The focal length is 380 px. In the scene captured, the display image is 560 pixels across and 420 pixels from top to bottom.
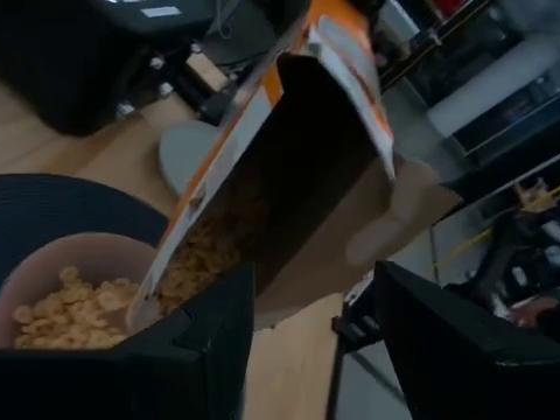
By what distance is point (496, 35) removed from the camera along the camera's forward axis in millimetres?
5045

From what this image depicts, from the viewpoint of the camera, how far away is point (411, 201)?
184mm

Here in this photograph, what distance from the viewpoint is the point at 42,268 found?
12.32 inches

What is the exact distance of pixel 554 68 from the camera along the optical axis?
5.058 m

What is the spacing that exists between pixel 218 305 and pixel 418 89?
626.5cm

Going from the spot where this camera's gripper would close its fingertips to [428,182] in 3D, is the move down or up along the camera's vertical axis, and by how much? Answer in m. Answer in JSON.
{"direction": "up", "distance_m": 0.033}

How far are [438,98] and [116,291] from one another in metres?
6.083

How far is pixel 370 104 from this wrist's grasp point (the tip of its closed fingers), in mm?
72

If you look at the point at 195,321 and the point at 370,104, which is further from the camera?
the point at 370,104

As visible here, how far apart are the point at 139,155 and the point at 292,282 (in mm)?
381

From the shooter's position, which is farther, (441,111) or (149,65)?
(441,111)

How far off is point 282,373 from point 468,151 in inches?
244.71

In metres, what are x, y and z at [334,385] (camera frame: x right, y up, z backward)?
(0.082, -0.264, -0.563)

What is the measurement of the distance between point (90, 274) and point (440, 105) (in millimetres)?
6073

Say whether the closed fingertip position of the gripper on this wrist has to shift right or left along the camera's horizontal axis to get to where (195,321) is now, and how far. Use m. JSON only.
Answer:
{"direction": "left", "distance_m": 0.027}

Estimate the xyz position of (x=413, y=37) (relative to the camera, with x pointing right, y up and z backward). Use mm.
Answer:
(856, 1102, -2404)

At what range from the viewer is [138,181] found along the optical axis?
507mm

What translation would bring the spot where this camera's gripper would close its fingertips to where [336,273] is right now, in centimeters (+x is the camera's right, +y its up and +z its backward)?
(2.3, -1.9, -12.0)

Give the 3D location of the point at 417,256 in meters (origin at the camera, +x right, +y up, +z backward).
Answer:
(1.277, -0.430, -3.494)

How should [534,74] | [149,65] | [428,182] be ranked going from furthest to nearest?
1. [534,74]
2. [149,65]
3. [428,182]

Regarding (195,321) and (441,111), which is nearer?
(195,321)

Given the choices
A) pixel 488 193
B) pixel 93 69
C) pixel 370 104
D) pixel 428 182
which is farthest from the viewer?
pixel 488 193

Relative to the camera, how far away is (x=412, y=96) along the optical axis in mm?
5786

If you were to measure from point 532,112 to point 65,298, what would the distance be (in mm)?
6467

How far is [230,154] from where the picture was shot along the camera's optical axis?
0.498 feet

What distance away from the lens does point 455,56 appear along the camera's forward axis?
5309mm

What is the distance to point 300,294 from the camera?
9.57 inches
